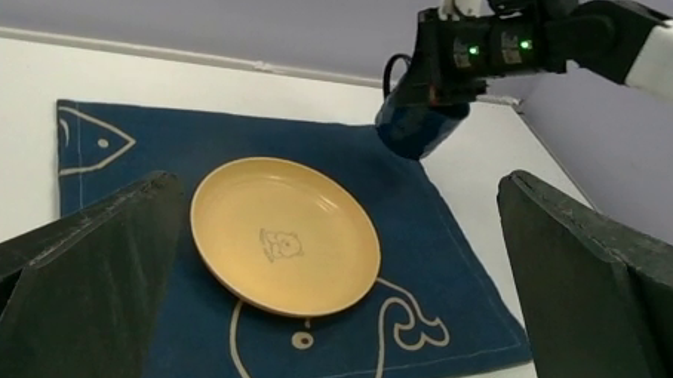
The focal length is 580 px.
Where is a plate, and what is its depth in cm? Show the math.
Position in the image: (285, 236)
Opposite edges: (195, 193), (374, 282)
Apparent span = √((374 − 195)² + (282 − 193)²) = 200 px
True span ≈ 19.9 cm
Depth = focal length × true span / apparent span = 580 × 19.9 / 200 = 57.7 cm
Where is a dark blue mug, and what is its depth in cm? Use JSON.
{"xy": [412, 131], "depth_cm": 68.4}
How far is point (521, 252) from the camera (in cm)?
13.5
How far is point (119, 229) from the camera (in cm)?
11.4
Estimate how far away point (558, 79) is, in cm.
108.8
